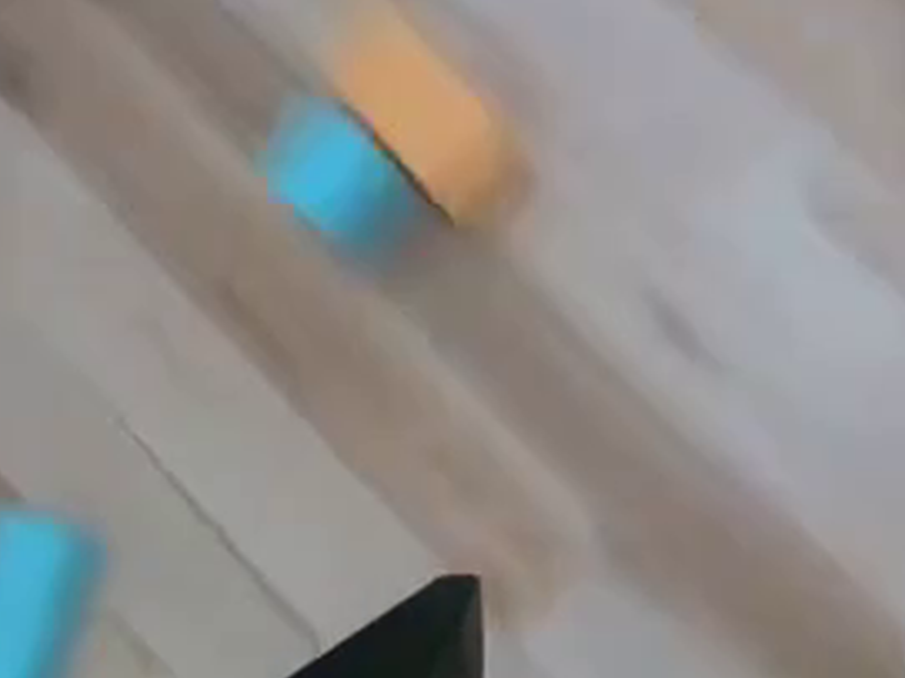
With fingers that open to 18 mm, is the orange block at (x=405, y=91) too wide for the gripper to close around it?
yes
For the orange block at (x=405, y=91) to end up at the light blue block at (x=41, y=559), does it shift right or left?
left
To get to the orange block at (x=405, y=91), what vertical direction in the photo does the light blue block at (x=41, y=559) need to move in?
up
